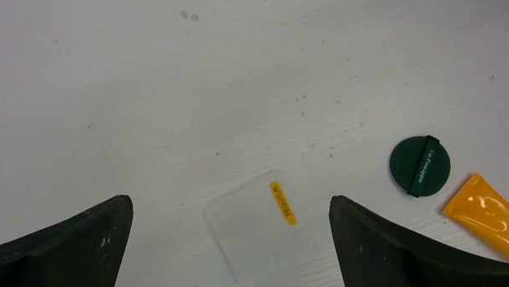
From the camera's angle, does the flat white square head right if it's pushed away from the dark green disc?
no
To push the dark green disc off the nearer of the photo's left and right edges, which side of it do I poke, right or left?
left
